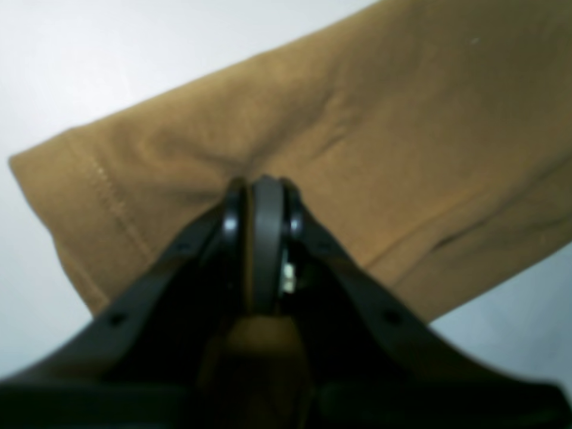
The range from the camera to the T-shirt seen at (407, 118) is 16.4 cm.
The depth gap between the spot at pixel (304, 273) and the farther spot at pixel (438, 304) is 7.9 cm.
The spot at pixel (447, 178) lies at a distance from the spot at pixel (372, 167) of about 4.0 cm.
The T-shirt seen at (407, 118) and the spot at pixel (438, 304) are 9.6 cm apart.
Measured from the camera, the spot at pixel (547, 89) is 17.6 cm away.
The segment joining the spot at pixel (547, 89) and the spot at pixel (145, 34) has a length of 19.6 cm.
From the viewpoint of this photo, the spot at pixel (372, 167) is 16.0 cm away.
The direct distance between the spot at pixel (304, 273) and the spot at pixel (491, 245) works out to 12.9 cm.
